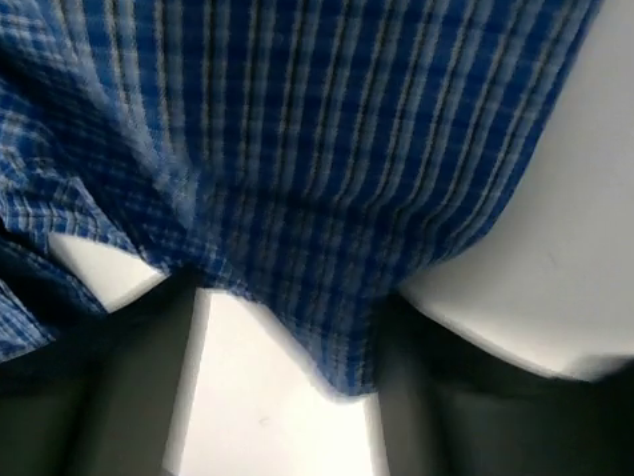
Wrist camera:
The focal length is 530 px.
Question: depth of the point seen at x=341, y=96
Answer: The camera is 4.0 inches from the point seen at x=341, y=96.

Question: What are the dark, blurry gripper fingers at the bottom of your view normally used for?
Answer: Grasping and holding things

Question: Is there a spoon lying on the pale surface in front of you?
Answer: No, there is no spoon in view.

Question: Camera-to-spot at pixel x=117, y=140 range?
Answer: Its depth is about 6.1 inches.

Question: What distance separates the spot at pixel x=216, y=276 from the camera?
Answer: 6.9 inches from the camera.

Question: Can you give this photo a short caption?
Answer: Blue striped fabric near a robot's gripper

